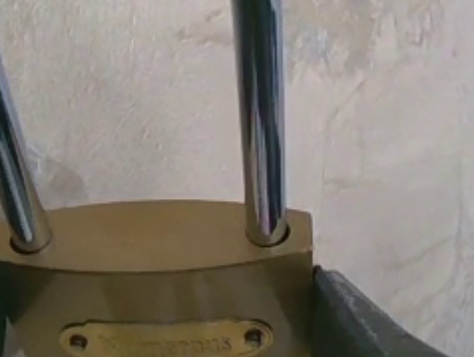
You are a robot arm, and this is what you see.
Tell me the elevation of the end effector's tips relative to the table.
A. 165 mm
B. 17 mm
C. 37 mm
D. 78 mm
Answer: C
